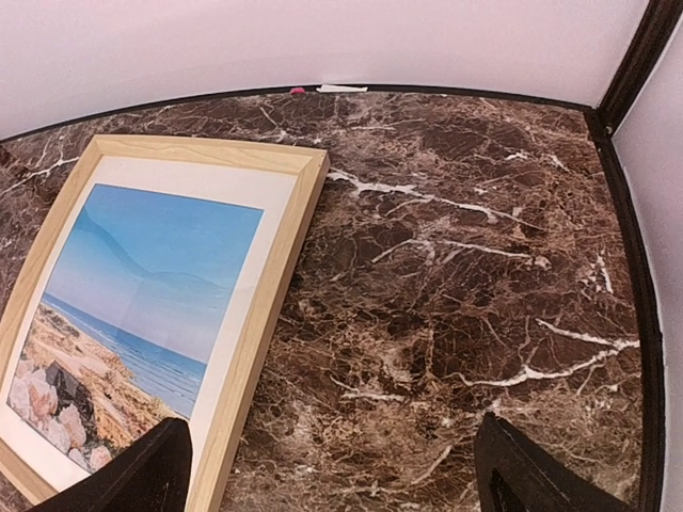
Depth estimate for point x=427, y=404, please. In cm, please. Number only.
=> 26.4
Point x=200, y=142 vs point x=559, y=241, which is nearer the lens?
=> point x=559, y=241
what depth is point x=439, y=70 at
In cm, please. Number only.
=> 40.2
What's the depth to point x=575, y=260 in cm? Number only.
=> 29.4
